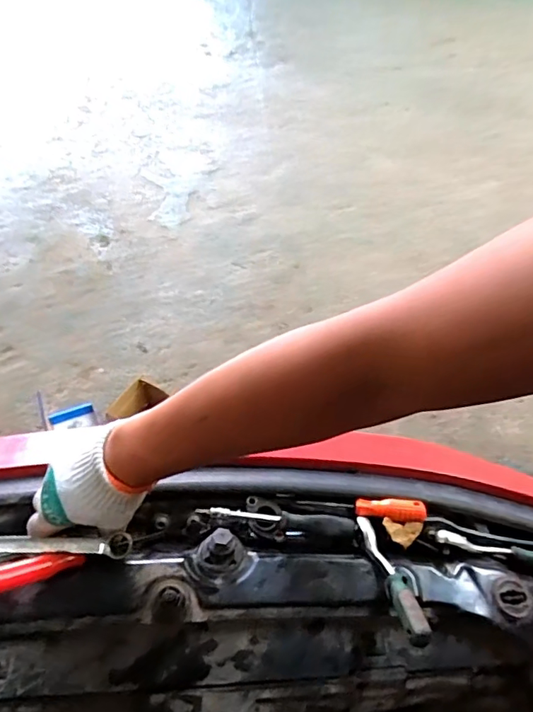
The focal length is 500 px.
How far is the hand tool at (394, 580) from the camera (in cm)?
51.6
